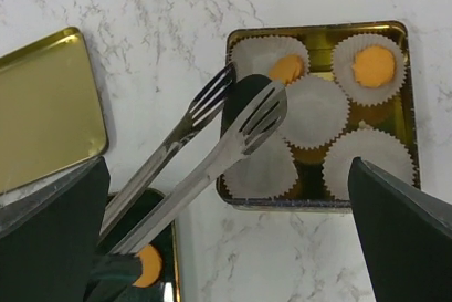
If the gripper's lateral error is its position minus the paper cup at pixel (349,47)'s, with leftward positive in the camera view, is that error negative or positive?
Positive
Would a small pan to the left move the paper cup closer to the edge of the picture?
Yes
